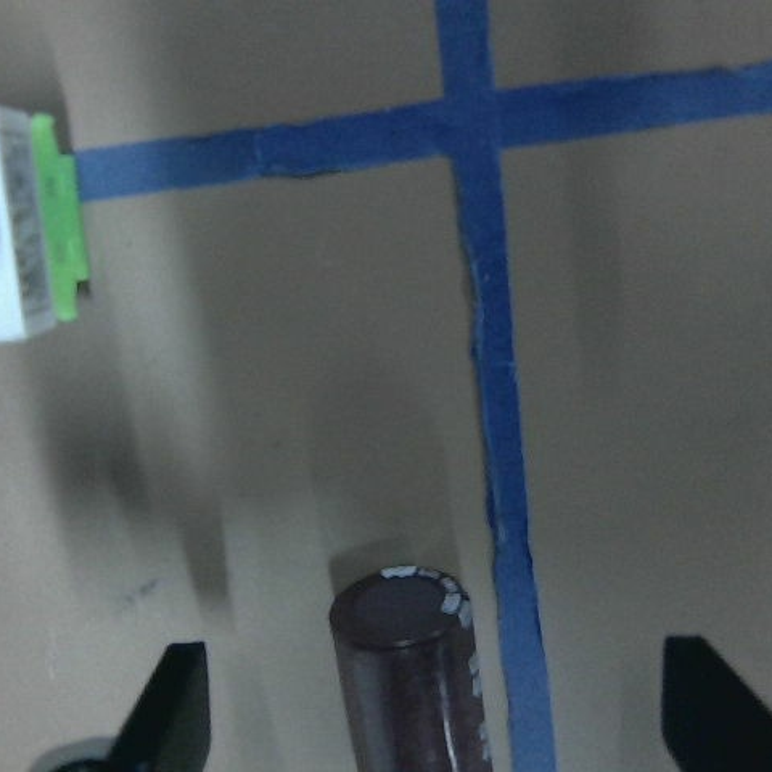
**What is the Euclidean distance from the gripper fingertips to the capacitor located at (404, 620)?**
0.6 inches

